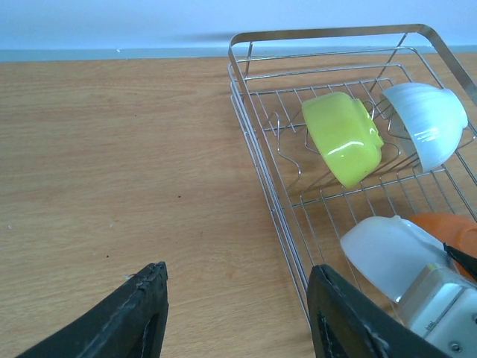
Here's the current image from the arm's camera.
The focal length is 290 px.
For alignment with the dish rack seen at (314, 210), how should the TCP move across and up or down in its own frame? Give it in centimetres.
Aligning the claw with the dish rack seen at (314, 210) in the gripper frame takes 9.6 centimetres right and 13.2 centimetres down.
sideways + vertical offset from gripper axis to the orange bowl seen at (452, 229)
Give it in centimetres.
Move the gripper 23.0 centimetres right and 11.5 centimetres down.
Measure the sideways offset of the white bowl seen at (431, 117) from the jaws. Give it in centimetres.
It comes to 21.2 centimetres right.
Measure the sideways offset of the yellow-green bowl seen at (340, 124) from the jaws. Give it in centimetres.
It comes to 9.9 centimetres right.
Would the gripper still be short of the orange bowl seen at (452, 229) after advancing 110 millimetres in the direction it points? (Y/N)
Y
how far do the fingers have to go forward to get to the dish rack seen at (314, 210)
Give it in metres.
0.252 metres in the pointing direction.
